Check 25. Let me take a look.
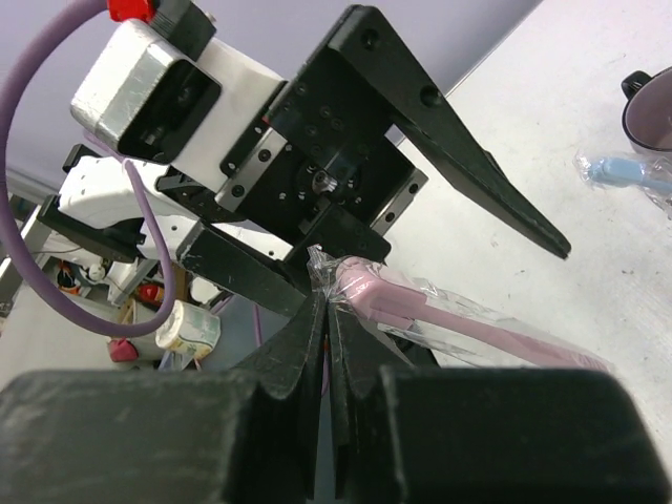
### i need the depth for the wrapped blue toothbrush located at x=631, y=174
281 millimeters

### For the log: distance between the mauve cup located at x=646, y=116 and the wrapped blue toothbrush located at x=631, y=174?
144 millimeters

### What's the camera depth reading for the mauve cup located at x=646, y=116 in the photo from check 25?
375 millimeters

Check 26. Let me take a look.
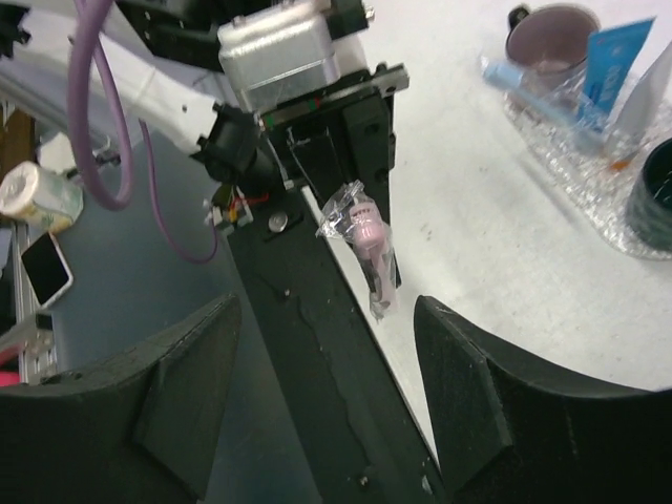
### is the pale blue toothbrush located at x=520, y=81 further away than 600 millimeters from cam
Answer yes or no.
no

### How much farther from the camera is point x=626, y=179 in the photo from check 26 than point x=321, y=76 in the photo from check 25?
269 millimeters

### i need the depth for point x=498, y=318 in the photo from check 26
450 millimeters

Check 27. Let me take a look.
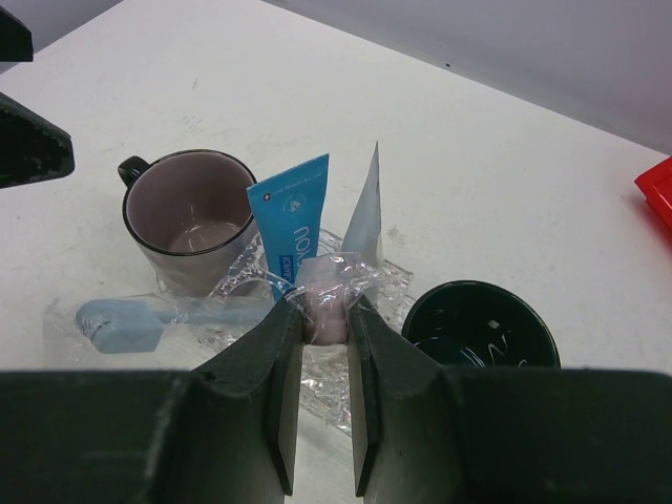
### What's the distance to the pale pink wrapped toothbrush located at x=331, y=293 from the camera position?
132 millimeters

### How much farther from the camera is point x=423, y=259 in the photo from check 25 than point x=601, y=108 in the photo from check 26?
169 millimeters

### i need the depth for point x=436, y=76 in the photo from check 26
576 millimeters

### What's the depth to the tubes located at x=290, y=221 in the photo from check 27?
229 millimeters

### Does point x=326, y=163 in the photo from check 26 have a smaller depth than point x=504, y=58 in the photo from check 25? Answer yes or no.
yes

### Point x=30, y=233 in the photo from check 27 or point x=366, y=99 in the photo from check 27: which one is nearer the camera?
point x=30, y=233 in the photo from check 27

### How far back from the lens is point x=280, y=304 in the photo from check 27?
129 millimeters

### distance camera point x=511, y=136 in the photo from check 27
453 millimeters

